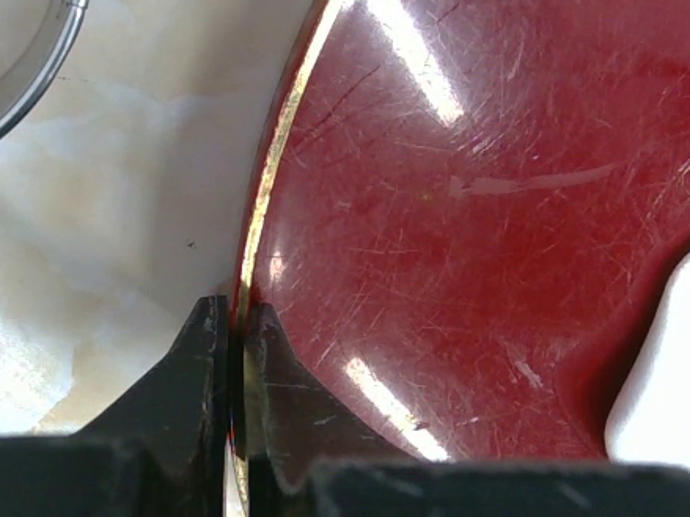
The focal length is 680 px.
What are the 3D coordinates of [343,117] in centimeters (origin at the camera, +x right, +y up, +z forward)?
(-0.1, 2.9, 13.8)

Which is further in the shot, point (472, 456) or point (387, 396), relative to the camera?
point (387, 396)

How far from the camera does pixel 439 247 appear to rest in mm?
161

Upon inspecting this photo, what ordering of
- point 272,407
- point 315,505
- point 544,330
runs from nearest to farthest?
point 315,505 → point 272,407 → point 544,330

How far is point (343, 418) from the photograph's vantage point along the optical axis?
86 mm

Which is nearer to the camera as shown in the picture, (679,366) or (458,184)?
(458,184)

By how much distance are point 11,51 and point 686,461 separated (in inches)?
8.49

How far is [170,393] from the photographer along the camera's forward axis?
0.090 metres

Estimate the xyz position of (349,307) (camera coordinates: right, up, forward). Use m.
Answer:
(0.001, -0.011, 0.157)

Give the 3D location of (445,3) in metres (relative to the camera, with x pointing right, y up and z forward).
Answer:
(0.020, 0.051, 0.138)

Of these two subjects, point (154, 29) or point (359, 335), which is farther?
point (359, 335)

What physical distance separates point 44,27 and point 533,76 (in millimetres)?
101

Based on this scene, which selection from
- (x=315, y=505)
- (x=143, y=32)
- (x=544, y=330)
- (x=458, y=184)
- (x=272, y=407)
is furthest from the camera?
(x=544, y=330)

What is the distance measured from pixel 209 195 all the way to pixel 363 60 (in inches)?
1.61

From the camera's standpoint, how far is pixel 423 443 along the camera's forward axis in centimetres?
18.5

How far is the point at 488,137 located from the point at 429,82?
0.065 ft

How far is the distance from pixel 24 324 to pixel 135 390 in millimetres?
55

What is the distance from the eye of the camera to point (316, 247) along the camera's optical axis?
0.147 metres

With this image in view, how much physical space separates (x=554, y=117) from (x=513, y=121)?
10 millimetres

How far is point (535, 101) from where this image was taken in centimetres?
15.5

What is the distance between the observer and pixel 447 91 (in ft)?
0.478

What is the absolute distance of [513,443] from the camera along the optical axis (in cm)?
19.8

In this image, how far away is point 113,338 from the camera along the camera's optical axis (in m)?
0.141
